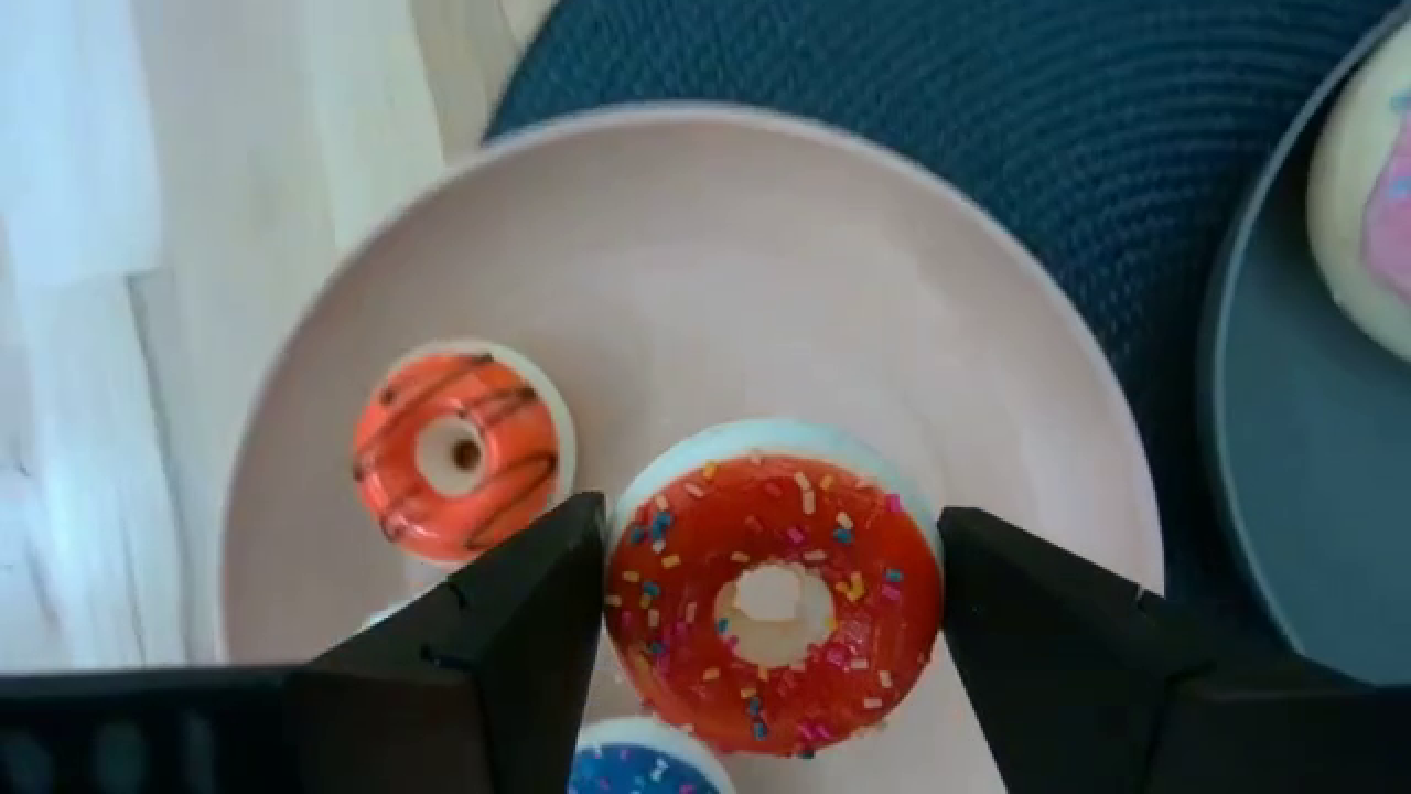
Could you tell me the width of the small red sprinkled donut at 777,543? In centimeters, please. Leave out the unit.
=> 3.7
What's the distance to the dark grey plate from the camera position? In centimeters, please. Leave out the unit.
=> 15.6
